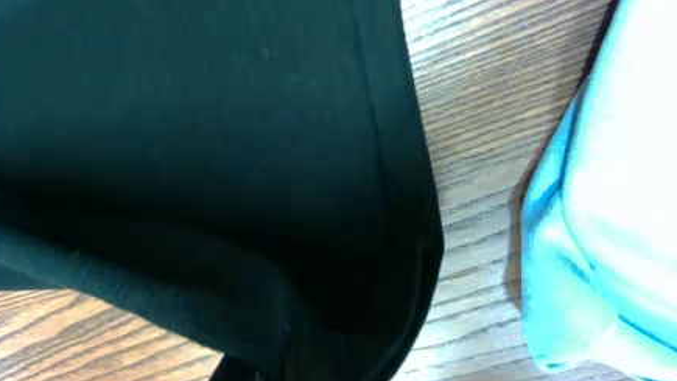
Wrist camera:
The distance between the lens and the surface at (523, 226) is eight inches.
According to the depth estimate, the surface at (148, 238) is nine inches from the camera.
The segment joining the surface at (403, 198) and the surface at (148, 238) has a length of five inches.
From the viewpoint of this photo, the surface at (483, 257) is nine inches away.
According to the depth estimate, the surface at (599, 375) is nine inches from the camera.
